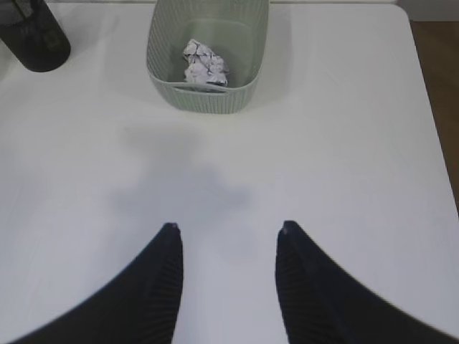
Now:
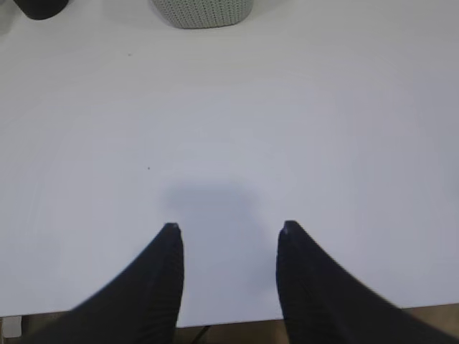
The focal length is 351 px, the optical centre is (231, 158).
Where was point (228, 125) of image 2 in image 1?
[216, 219]
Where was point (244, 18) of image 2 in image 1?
[240, 109]
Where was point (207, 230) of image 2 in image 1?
[187, 326]
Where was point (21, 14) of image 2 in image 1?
[17, 63]
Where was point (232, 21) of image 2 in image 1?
[229, 112]
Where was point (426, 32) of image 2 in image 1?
[399, 154]
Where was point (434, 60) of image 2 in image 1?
[402, 183]
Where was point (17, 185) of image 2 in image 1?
[5, 255]
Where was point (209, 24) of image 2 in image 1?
[208, 111]
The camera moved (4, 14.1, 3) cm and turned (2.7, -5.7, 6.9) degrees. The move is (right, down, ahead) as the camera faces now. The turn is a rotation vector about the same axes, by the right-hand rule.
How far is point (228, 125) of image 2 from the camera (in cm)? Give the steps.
Same point in image 1: (216, 219)
Lens distortion: small
Corrected for the turn = (216, 219) rotated by (-2.7, 5.7, -6.9) degrees = (259, 236)
Disparity in y = 236 - 125 = 111 px
Pixels from centre = 236 - 158 = 78 px
Depth = (focal length * move down - pixels from centre * move ahead) / disparity = (351 * 14.1 - 78 * 3) / 111 = (4949.1 - 234) / 111 = 4715.1 / 111 = 42.5 cm
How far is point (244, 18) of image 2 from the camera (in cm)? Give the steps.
Same point in image 1: (240, 109)
Lens distortion: small
Corrected for the turn = (240, 109) rotated by (-2.7, 5.7, -6.9) degrees = (270, 123)
Disparity in y = 123 - 18 = 105 px
Pixels from centre = 123 - 158 = -35 px
Depth = (focal length * move down - pixels from centre * move ahead) / disparity = (351 * 14.1 - (-35) * 3) / 105 = (4949.1 - (-105)) / 105 = 5054.1 / 105 = 48.1 cm
